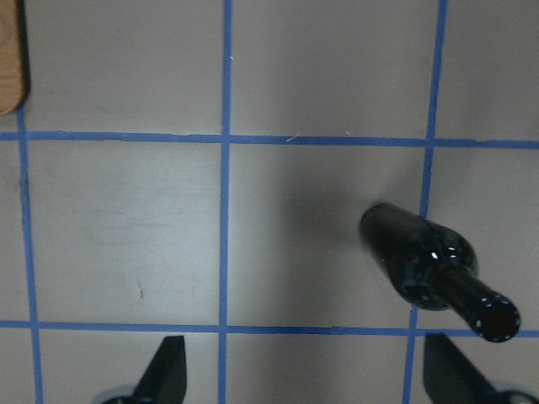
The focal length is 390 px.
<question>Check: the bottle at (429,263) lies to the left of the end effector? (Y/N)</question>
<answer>N.</answer>
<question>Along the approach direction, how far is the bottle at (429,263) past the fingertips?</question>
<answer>About 0.145 m.</answer>
